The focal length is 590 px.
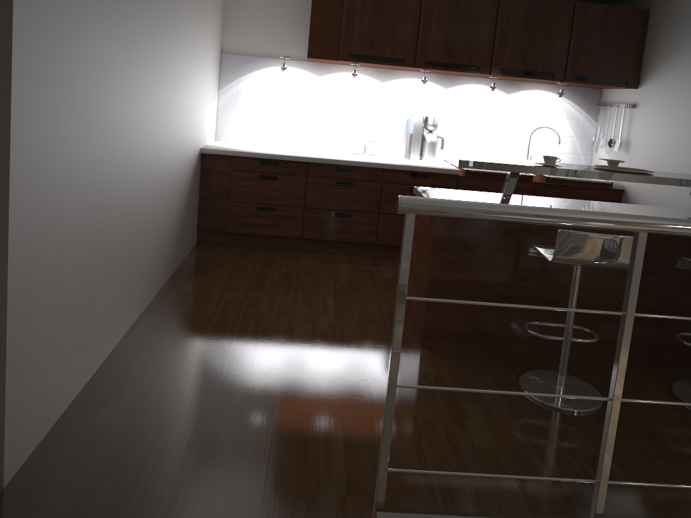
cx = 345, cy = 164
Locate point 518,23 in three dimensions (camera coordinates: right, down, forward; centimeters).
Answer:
(138, -113, 472)

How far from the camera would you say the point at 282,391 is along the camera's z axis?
265 centimetres

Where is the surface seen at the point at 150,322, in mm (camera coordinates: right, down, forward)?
(-1074, 870, 3249)

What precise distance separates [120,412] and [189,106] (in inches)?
90.6

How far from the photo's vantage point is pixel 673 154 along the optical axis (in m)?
4.29

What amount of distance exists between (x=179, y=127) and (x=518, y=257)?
7.51 ft

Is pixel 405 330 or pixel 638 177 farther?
pixel 405 330

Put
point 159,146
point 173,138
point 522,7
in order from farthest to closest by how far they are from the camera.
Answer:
point 522,7 > point 173,138 > point 159,146

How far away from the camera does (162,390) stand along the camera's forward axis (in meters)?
2.56

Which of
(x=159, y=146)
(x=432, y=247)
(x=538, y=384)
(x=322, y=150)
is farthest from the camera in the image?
(x=322, y=150)

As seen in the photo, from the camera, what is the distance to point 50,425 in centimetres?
222

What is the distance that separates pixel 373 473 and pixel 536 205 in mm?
1912

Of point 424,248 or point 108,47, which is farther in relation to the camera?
point 424,248

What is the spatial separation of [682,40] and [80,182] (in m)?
4.13

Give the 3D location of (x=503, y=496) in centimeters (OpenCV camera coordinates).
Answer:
(55, 117, 208)

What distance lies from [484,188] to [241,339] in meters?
2.55

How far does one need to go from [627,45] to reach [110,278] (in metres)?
4.22

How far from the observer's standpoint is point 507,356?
3234 millimetres

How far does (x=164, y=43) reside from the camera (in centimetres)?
337

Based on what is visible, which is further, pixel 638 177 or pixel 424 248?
pixel 424 248

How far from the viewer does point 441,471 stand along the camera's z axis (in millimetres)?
2187

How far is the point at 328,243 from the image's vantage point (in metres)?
4.91

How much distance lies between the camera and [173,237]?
13.2 ft
